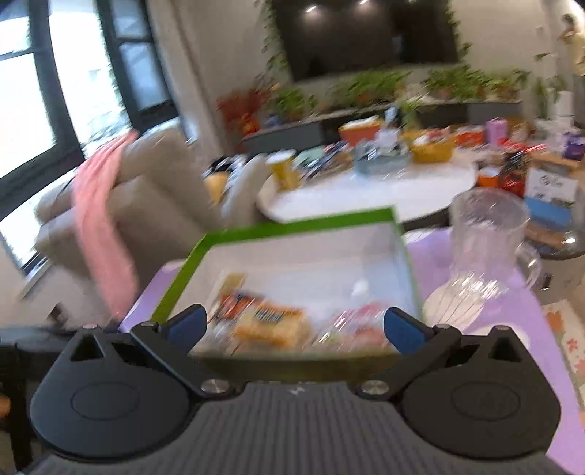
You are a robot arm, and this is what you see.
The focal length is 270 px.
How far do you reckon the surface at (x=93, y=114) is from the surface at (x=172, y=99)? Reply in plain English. Around 83.9 centimetres, point to point.
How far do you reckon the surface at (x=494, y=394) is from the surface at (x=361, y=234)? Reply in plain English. Around 31.8 centimetres, point to point.
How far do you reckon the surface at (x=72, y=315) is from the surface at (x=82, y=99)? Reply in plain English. Around 123.3 centimetres, point to point.
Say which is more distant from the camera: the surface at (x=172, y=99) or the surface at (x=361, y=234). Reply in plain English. The surface at (x=172, y=99) is further.
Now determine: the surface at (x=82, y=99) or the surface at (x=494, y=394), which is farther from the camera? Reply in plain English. That's the surface at (x=82, y=99).
